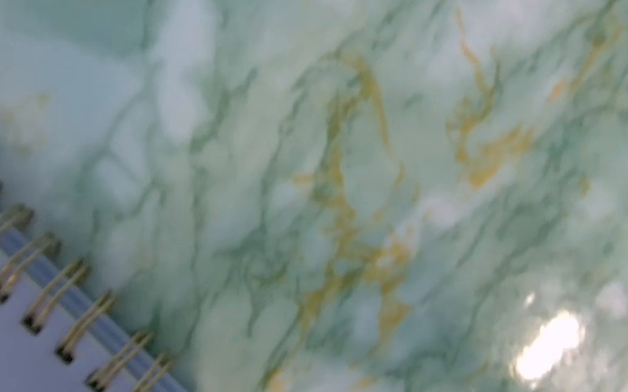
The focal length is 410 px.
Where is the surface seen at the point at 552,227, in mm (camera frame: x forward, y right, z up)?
(90, 56, -7)

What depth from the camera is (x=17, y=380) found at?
0.099 m

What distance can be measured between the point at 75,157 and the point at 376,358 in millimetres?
82

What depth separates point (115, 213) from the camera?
0.320ft

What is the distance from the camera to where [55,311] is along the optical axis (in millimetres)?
97

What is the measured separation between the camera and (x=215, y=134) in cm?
9.5

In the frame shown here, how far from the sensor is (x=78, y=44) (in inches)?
3.78

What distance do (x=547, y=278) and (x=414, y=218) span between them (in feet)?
0.112

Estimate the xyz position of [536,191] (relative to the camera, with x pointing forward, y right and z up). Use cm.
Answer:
(9.0, 5.1, 0.1)

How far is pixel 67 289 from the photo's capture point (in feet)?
0.318

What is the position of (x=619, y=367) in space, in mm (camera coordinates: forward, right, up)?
(90, 74, -39)

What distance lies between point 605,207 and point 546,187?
0.015 metres

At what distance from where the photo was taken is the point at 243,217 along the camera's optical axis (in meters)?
0.095

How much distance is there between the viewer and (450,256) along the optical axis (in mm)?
92

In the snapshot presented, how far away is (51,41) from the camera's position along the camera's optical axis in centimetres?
9.6

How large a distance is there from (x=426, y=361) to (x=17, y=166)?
0.339ft

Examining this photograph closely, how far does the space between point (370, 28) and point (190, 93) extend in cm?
4.2
